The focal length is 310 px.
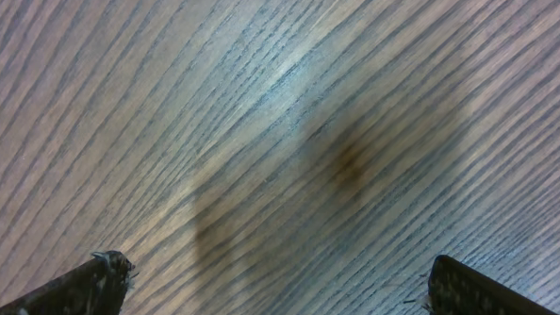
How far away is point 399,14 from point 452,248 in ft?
0.333

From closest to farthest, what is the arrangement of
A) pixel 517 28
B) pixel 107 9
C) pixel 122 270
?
pixel 122 270 → pixel 517 28 → pixel 107 9

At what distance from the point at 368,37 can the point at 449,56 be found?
0.109 ft

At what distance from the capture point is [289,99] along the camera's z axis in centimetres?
13.4

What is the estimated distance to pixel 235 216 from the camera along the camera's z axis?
14.5 cm

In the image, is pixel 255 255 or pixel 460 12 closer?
pixel 460 12

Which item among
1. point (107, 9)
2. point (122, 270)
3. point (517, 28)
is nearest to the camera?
point (122, 270)

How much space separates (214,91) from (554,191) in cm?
14.9

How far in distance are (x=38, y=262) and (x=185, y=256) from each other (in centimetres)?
8.5

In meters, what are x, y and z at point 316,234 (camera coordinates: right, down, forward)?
(0.017, 0.035, 0.140)

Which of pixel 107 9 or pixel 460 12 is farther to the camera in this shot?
pixel 107 9

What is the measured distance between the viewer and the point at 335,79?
0.427 ft

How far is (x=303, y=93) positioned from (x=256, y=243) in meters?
0.072

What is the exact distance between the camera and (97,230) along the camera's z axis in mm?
157

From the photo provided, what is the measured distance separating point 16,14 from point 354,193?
0.183 meters

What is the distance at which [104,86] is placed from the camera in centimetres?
14.7

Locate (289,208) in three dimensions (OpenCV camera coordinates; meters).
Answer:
(0.005, 0.023, 0.140)

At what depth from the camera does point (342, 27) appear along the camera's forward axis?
0.127 meters

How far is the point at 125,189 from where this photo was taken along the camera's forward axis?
152 mm

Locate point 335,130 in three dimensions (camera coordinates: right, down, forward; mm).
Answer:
(24, -12, 133)

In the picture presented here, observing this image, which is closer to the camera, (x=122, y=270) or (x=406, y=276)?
(x=122, y=270)

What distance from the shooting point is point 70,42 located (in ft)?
0.482

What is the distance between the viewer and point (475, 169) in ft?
0.413
